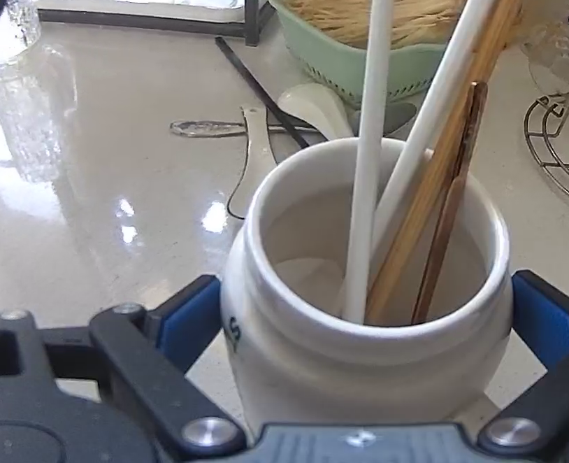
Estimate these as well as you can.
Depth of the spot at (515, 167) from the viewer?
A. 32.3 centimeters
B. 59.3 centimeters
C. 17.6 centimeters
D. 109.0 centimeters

A.

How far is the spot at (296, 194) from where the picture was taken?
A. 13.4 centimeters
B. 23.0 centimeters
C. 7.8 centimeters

A.

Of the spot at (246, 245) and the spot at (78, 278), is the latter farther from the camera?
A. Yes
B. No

A.

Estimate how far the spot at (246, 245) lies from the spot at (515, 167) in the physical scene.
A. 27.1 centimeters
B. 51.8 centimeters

A.

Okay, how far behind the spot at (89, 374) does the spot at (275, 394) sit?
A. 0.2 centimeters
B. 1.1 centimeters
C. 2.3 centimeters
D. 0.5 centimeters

C.

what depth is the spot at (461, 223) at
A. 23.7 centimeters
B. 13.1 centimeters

B.

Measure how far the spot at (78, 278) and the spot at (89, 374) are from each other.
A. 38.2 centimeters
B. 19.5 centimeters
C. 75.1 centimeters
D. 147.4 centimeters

B.

